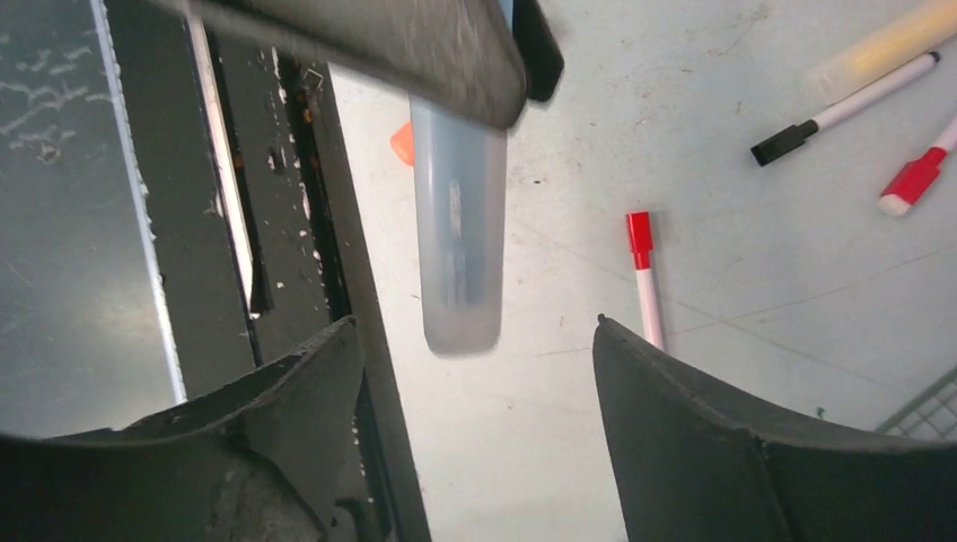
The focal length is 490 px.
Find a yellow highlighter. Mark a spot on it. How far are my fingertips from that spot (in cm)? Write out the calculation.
Where the fingertips would meet: pixel (477, 326), depth ≈ 14.9 cm
Yellow highlighter: pixel (925, 27), depth ≈ 25.8 cm
Ahead = object depth - fingertip depth = 25.8 - 14.9 = 10.9 cm
Right of the fingertips ≈ 23.9 cm
Down from the fingertips ≈ -14.7 cm
Straight-line distance = √(ahead² + right² + down²) = √(10.9² + 23.9² + (-14.7)²) = 30.1 cm
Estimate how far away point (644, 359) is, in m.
0.11
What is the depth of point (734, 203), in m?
0.29
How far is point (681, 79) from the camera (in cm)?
29.1
